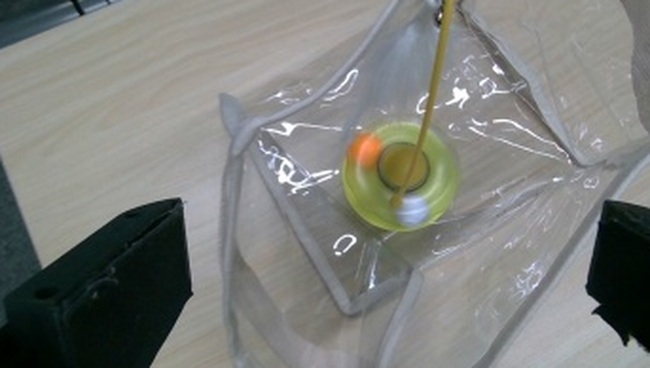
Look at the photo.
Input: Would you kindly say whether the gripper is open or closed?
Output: It is open
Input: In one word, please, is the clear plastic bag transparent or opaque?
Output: Transparent
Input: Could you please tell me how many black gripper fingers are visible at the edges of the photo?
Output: Two fingers
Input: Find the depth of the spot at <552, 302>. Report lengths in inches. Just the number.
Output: 12.6
